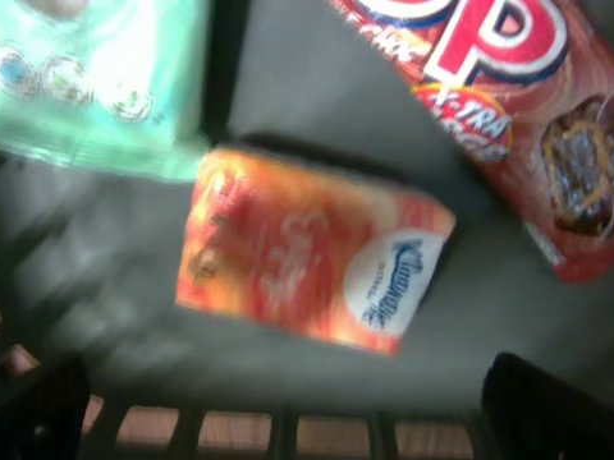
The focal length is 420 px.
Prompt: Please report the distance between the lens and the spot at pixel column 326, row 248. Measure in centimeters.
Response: Its depth is about 11.8 cm.

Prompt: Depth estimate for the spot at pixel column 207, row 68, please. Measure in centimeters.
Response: Close to 12.5 cm.

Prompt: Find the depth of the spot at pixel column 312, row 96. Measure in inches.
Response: About 5.0 in from the camera.

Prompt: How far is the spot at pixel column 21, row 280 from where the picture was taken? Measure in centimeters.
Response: Approximately 14.8 cm.

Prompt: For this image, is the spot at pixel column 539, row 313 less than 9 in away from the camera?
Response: yes

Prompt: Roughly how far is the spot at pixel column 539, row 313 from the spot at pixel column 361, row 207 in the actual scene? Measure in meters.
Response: Approximately 0.083 m.

